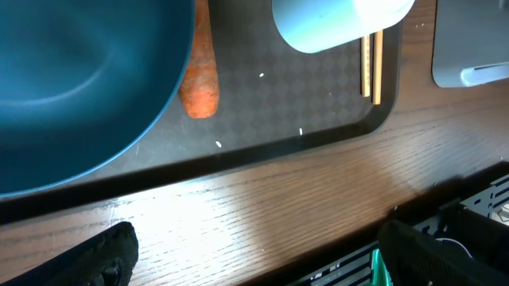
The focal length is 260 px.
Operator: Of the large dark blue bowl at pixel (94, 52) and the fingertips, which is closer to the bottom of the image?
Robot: The fingertips are nearer the bottom of the image than the large dark blue bowl at pixel (94, 52).
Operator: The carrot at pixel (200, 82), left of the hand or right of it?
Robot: Hmm, left.
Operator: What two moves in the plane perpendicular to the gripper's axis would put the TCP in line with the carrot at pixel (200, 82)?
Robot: The in-plane displacement from the gripper axis to the carrot at pixel (200, 82) amounts to 3.7 cm left and 3.3 cm up.
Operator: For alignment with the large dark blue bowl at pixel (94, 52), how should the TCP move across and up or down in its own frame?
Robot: It's 10.6 cm left and 5.2 cm up in the gripper's frame.
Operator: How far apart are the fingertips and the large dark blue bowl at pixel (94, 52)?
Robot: Distance is 15.9 cm.
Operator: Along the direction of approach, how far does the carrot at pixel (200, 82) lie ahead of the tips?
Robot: 10.5 cm in the pointing direction.
